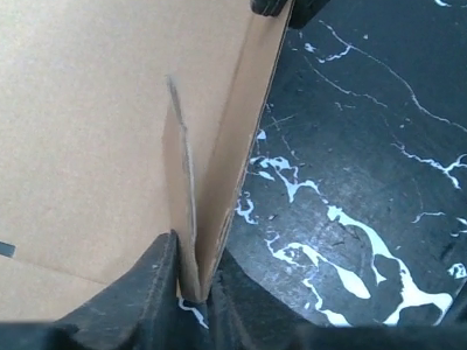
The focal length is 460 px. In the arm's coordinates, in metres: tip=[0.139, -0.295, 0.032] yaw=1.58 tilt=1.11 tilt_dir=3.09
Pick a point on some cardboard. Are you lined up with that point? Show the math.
Cardboard: pixel (11, 39)
Spot straight below the gripper: (190, 249)
Offset right in the image: about -0.069 m
Offset up in the image: about 0.083 m
Image right, in the arm's axes = (cos(yaw), sin(yaw)) = (cos(1.58), sin(1.58)) = (-0.009, 1.000)
Image up, in the arm's axes = (-sin(yaw), cos(yaw)) = (-1.000, -0.009)
Move = offset right * image right + offset up * image up = -0.069 * (-0.009, 1.000) + 0.083 * (-1.000, -0.009) = (-0.082, -0.070) m
Goal = tip + move = (0.139, -0.295) + (-0.082, -0.070) = (0.057, -0.365) m
Length of the move = sqrt((-0.082)^2 + (-0.070)^2) = 0.108 m
Lined up (within 0.02 m)? 0.108 >= 0.02, so no
